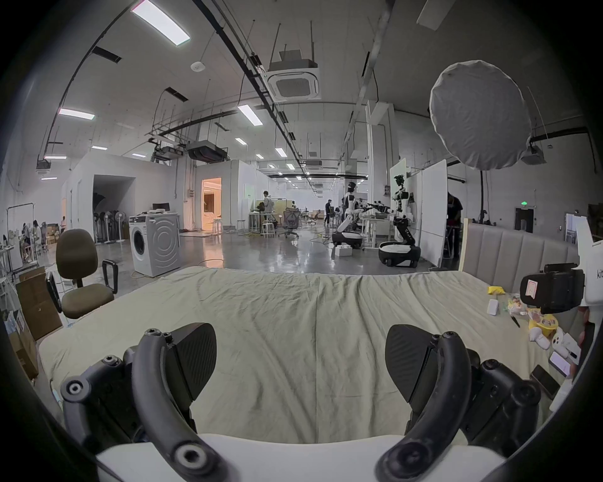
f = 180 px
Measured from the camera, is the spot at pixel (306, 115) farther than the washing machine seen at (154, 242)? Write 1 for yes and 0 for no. 1
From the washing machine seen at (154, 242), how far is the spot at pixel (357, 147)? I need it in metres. 7.31 m
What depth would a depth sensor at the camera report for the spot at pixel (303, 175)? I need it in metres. 6.98 m
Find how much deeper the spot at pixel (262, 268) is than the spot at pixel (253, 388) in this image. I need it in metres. 2.59 m
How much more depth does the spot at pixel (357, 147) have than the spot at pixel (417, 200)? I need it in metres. 3.17 m
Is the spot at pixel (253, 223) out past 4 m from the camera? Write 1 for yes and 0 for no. 1
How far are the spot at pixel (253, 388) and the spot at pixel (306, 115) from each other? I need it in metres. 7.71 m
